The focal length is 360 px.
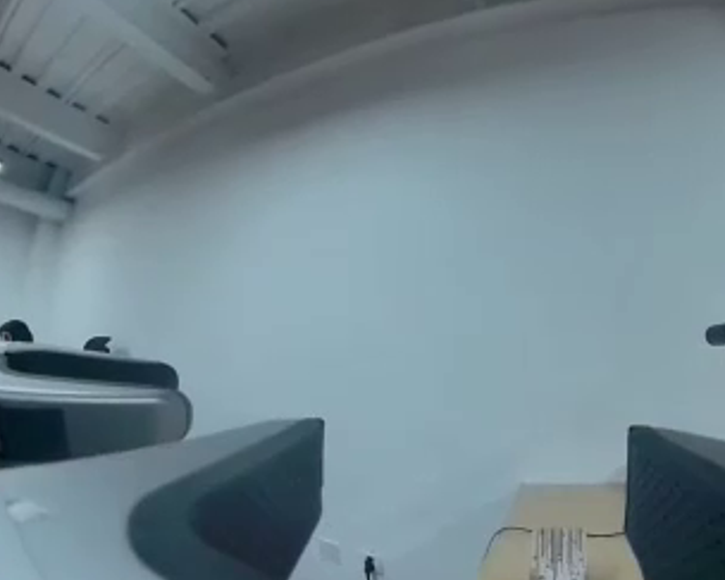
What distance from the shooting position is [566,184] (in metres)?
1.048

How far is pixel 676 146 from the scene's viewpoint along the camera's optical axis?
84.8 centimetres

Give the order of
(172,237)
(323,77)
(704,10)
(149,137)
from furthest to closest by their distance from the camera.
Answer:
(149,137)
(172,237)
(323,77)
(704,10)

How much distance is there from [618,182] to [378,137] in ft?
3.297

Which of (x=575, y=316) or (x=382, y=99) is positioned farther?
(x=382, y=99)

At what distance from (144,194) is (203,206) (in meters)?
0.874

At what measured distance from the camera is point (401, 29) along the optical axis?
1421mm

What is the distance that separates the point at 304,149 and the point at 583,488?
1796 mm

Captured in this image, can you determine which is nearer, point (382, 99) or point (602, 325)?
point (602, 325)

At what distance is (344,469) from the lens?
1344mm

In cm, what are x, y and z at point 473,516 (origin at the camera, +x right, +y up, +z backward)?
(32.6, -75.9, -106.5)

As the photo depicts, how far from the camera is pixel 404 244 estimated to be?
134.6 centimetres

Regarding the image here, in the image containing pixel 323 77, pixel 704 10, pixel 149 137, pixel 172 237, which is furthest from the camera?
pixel 149 137

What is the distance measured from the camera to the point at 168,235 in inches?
88.69

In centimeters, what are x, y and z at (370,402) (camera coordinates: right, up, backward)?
(2.1, -40.9, -132.3)

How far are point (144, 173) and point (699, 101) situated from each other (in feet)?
11.212

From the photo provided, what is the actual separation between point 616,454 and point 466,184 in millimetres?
1046

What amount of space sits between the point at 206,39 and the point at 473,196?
6.653 ft

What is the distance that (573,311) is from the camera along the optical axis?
3.244ft

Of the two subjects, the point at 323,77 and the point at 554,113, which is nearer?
the point at 554,113

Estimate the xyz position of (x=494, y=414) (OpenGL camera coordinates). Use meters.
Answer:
(0.406, -0.407, -1.079)

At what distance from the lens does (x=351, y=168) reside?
60.87 inches

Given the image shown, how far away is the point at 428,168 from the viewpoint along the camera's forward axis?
1345 millimetres
